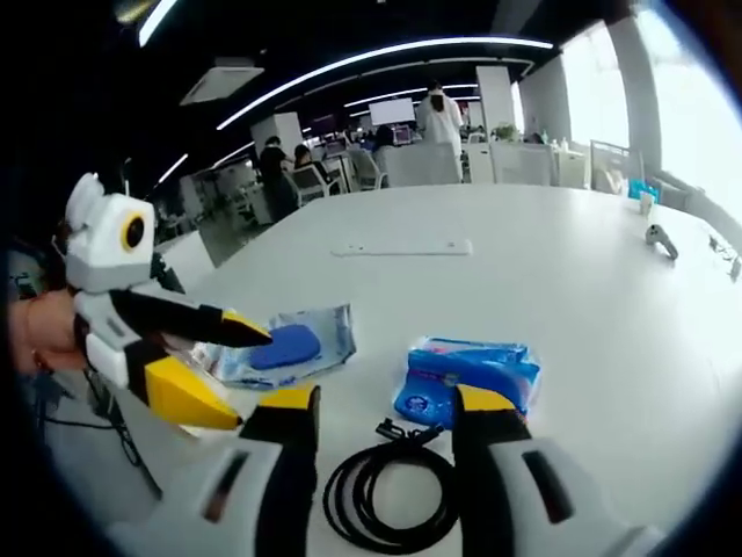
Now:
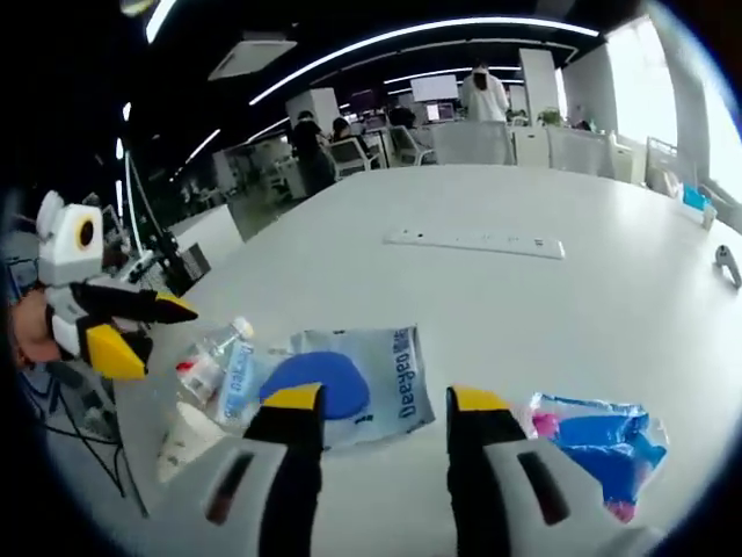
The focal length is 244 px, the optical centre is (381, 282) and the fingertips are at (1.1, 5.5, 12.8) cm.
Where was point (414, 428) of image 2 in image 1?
[346, 359]
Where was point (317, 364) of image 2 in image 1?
[287, 333]
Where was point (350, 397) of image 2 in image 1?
[308, 348]
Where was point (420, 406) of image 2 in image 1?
[349, 344]
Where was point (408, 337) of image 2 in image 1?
[344, 310]
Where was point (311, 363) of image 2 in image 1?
[283, 333]
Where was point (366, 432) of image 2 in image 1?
[317, 366]
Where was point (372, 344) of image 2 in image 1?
[323, 316]
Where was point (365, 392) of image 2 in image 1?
[317, 345]
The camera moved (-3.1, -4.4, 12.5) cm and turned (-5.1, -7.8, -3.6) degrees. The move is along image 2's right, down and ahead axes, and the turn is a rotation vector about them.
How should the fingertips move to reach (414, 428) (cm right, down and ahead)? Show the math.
Same point in image 1: (346, 359)
Lens distortion: too large to triangulate
Depth ~ 15.5 cm
Right of the camera ~ 2.4 cm
Down from the camera ~ 10.8 cm
From the fingertips = (right, down, depth) - fingertips = (2.4, 10.8, 15.5) - (1.1, 5.5, 12.8) = (1.3, 5.3, 2.7) cm
Is that point where the fingertips would close? no
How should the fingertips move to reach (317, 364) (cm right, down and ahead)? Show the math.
Same point in image 1: (287, 333)
Lens distortion: small
With the camera's turn undone = (287, 333) rotated by (5.1, 7.8, 3.6) degrees = (322, 304)
Disparity in y = 304 - 364 = -60 px
Pixels from centre = 304 - 282 = 22 px
Depth = (focal length * move down - pixels from centre * move ahead) / disparity = (244 * (-4.4) - 22 * 12.5) / (-60) = (-1073.6 - 275) / (-60) = -1348.6 / (-60) = 22.5 cm
Right of the camera ~ -6.4 cm
Down from the camera ~ 8.2 cm
From the fingertips = (right, down, depth) - fingertips = (-6.4, 8.2, 22.5) - (1.1, 5.5, 12.8) = (-7.5, 2.7, 9.7) cm
Is that point where the fingertips would close? no
